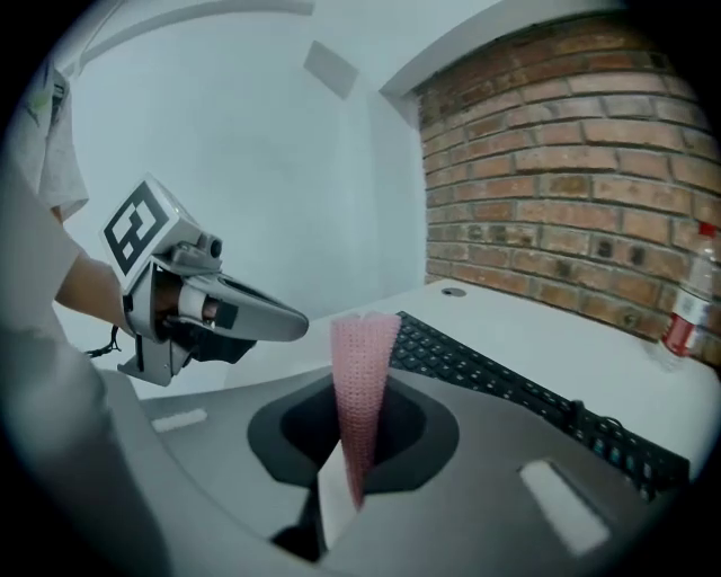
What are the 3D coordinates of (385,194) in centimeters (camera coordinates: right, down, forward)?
(7.9, -28.1, 50.1)

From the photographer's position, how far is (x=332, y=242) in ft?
1.913

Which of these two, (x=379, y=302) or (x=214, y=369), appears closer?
(x=214, y=369)

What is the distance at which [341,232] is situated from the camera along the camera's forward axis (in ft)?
1.924

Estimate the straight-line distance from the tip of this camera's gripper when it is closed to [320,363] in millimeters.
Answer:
152

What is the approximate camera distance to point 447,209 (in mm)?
478

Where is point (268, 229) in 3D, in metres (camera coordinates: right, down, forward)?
(-0.294, -0.172, 0.492)

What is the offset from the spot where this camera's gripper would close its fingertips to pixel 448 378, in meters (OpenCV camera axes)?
(0.096, 0.043, 0.041)

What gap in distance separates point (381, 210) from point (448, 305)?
13.64 inches

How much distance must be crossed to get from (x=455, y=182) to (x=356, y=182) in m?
0.321

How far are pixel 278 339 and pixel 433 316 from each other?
289 millimetres

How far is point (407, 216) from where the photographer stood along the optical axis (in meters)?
0.549

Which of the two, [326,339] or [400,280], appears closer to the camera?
[326,339]

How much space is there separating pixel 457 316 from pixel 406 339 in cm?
16.2

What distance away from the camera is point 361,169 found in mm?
498

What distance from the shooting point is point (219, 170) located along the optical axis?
1.238ft

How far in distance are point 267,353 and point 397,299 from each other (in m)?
0.311

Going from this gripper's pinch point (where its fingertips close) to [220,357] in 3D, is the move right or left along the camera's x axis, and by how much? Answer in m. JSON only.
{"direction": "left", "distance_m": 0.138}

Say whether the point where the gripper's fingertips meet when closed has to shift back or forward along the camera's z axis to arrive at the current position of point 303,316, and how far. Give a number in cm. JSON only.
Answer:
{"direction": "forward", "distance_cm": 4.4}

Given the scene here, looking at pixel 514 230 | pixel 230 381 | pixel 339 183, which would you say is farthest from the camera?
pixel 339 183

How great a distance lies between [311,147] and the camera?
0.476 meters

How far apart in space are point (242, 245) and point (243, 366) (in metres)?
0.395

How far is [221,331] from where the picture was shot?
0.338 feet

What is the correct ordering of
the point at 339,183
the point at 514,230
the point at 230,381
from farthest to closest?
the point at 339,183 → the point at 514,230 → the point at 230,381

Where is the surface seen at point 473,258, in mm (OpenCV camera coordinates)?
(327, -71, 440)

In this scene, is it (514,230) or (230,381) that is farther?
(514,230)

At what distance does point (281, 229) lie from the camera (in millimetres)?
507
